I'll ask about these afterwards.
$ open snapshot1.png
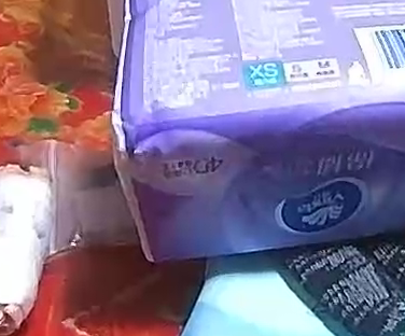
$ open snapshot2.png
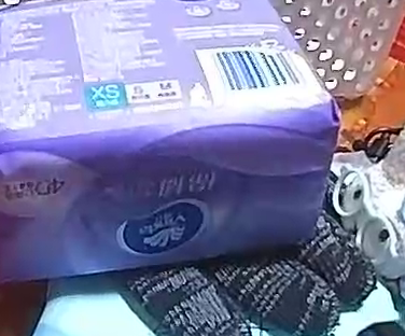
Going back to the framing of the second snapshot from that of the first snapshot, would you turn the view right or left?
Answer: right
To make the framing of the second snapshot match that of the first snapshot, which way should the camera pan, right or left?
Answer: left
